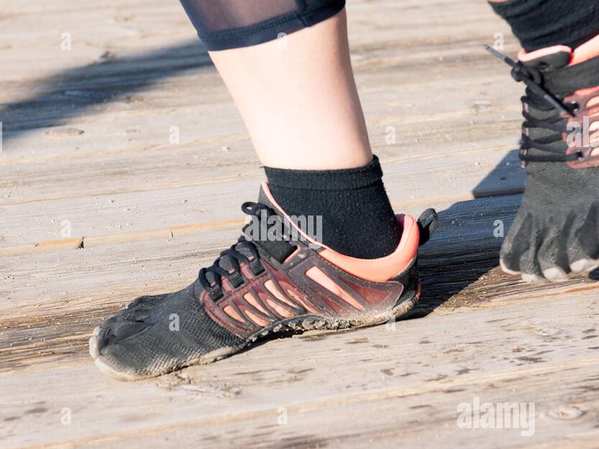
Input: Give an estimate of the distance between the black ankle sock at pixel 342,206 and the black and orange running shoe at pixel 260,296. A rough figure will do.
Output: 3 inches
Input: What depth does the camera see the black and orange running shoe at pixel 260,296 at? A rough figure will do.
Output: 41 inches
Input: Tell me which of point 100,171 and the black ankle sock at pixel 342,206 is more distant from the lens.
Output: Point 100,171
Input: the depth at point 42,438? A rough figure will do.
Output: 37 inches
